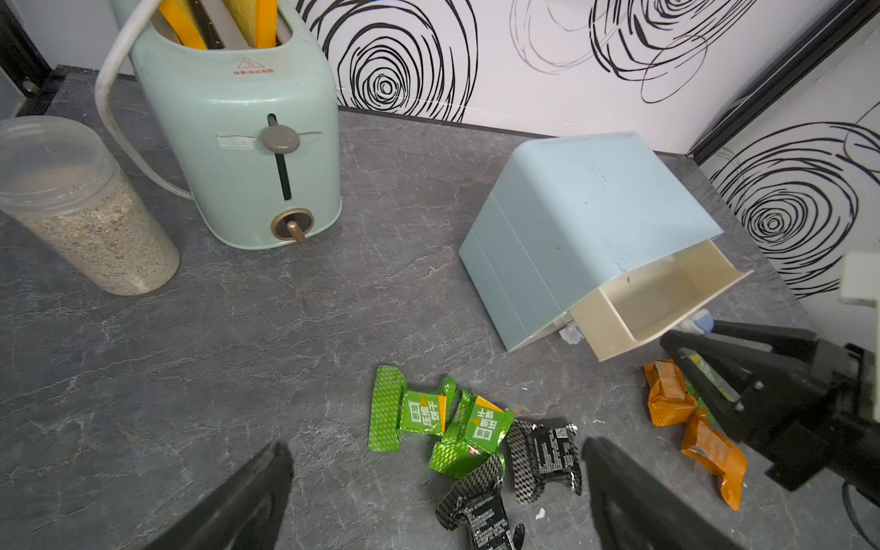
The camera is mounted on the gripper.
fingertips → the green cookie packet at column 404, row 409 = 0.192 m
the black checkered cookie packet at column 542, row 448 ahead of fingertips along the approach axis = 0.131 m
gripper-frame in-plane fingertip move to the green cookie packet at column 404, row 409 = left: 0.029 m, down: 0.135 m
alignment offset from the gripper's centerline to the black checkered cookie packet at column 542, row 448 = right: 0.101 m, down: 0.181 m
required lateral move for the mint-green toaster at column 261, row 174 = left
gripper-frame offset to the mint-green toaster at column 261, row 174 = left: 0.139 m, up: 0.046 m, forward: 0.190 m
